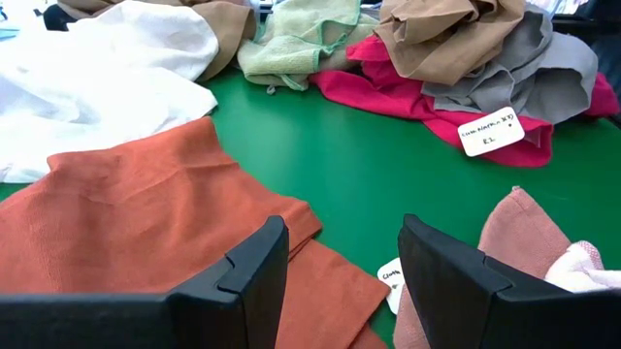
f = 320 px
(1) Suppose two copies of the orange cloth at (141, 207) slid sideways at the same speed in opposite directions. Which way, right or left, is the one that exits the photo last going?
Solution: Right
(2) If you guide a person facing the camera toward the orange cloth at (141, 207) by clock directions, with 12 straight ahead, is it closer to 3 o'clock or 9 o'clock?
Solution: 3 o'clock
